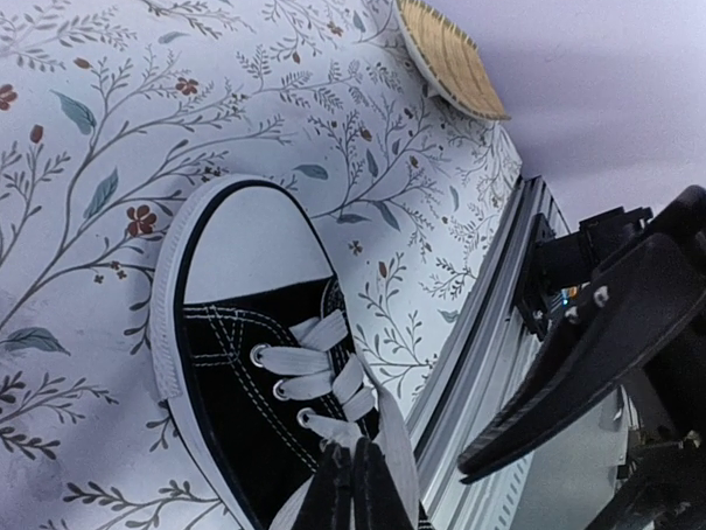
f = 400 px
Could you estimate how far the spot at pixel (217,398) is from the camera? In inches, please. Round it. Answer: 5
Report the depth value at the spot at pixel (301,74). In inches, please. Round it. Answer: 10
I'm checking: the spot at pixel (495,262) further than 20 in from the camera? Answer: no
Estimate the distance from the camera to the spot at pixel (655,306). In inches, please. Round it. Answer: 3
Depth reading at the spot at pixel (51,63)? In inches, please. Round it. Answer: 6
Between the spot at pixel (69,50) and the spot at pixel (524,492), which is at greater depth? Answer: spot at pixel (524,492)
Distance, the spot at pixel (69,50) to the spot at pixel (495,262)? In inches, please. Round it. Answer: 15
